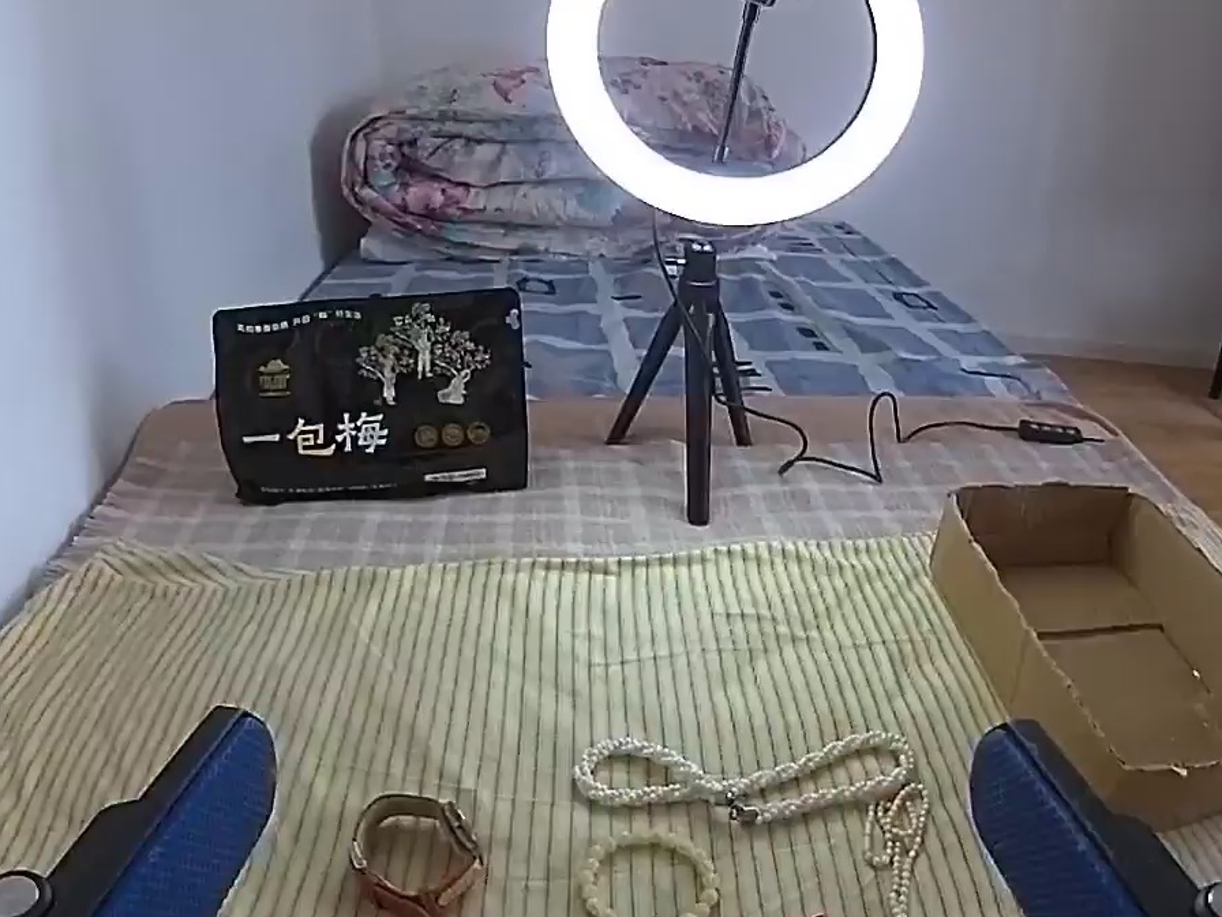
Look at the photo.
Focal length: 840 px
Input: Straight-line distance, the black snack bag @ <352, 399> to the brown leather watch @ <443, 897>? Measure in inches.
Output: I get 15.1 in.
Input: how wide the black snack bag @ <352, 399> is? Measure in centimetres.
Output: Best guess: 14.9 cm.
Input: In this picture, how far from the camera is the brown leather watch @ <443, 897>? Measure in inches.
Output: I'd say 12.4 in.
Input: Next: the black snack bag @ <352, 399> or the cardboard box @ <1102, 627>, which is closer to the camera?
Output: Should be the cardboard box.
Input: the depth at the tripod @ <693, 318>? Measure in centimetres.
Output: Roughly 61.3 cm from the viewpoint.
